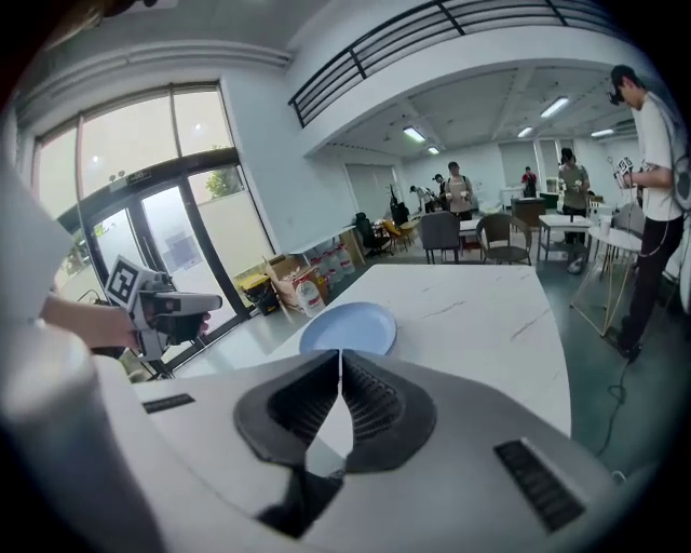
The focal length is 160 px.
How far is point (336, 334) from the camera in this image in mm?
457

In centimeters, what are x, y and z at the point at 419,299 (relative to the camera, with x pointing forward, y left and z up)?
(49.8, -24.7, -9.3)

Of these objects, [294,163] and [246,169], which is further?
[294,163]

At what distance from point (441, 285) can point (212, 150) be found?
3.278 m

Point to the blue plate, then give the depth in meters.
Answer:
(350,327), 0.463 meters

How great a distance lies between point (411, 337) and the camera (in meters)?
0.376

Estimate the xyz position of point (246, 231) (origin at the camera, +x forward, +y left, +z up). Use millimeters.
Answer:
(2486, 1641, 669)

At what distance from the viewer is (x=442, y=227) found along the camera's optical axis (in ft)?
4.800

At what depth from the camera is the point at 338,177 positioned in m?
3.484

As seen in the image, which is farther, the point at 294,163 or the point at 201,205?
the point at 294,163

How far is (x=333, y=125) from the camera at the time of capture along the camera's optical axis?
2077 mm

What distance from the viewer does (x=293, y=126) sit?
250.4cm

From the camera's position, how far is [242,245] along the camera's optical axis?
245.9cm

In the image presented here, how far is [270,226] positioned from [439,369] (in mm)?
2798

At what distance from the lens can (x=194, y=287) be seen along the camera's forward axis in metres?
1.918

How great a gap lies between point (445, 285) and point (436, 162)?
6195 millimetres

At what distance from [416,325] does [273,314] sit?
2416 mm

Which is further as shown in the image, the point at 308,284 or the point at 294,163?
the point at 294,163
